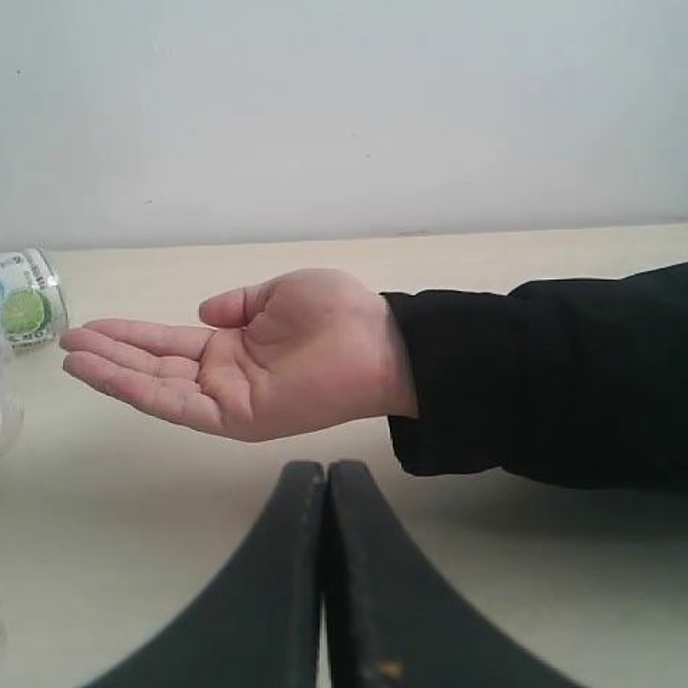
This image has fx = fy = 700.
Question: Left or right of the gripper: the black sleeve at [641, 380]?
Answer: right

Question: What's the along-axis gap between the gripper tips and the bottle at [10, 297]?
Answer: 0.342 meters

Question: What forward advance puts the fingertips level with the black sleeve?
Answer: 0.152 meters

Question: How much left-right adjustment before the fingers are lined up with the bottle at [10, 297]?
Answer: 0.201 meters left

